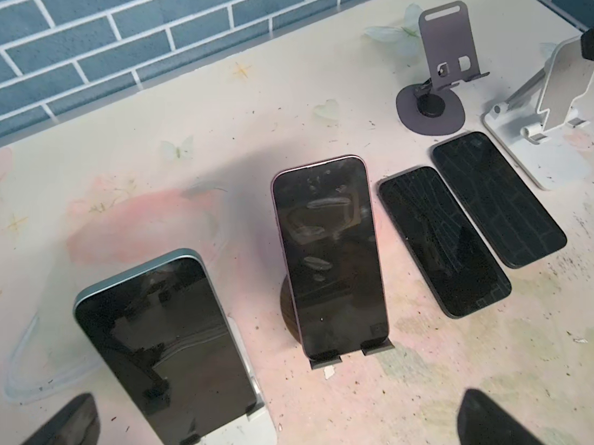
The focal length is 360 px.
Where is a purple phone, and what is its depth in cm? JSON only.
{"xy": [330, 258], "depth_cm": 26.8}
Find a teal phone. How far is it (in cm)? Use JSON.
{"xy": [163, 347], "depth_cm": 21.4}
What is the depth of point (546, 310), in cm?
34.0
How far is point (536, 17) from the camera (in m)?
0.54
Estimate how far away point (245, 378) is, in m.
0.25
